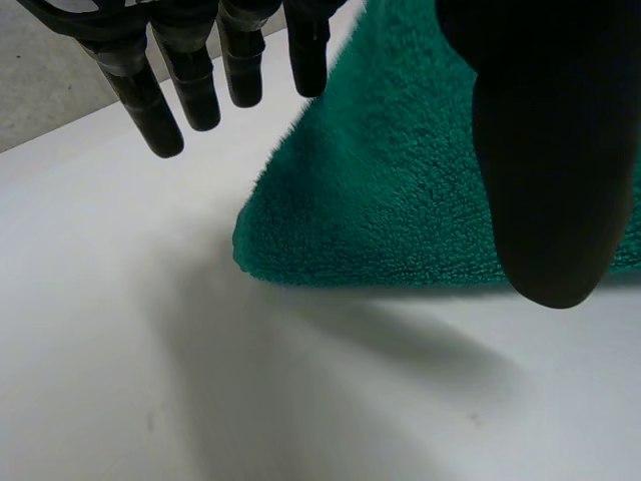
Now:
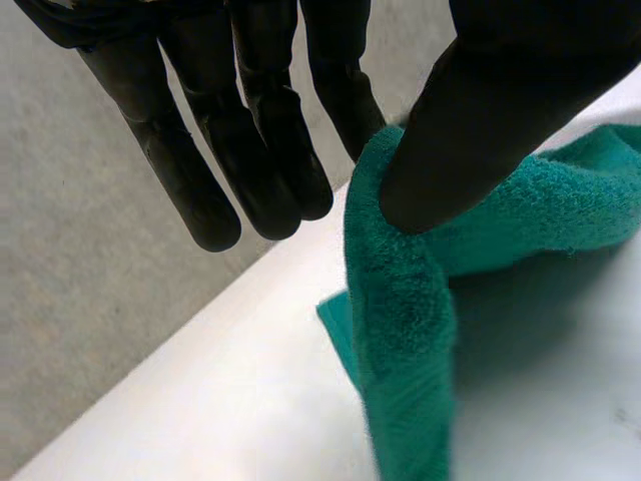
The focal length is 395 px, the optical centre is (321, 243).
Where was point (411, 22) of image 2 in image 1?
out of view
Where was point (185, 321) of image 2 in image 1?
[18, 142]
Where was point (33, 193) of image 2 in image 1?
out of view
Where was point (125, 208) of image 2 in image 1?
out of view
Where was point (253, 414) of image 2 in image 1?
[63, 287]
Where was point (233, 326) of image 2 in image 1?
[83, 160]
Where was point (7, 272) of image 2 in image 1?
out of view
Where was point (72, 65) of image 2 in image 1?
out of view
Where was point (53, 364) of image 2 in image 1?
out of view
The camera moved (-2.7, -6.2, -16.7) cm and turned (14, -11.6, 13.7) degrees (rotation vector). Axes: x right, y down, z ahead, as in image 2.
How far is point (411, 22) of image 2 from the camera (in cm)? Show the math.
In image 1: out of view, so can't triangulate
Depth by eye ≈ 101.0 cm
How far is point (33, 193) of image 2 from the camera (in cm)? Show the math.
In image 1: out of view, so can't triangulate
Depth by eye ≈ 60.1 cm
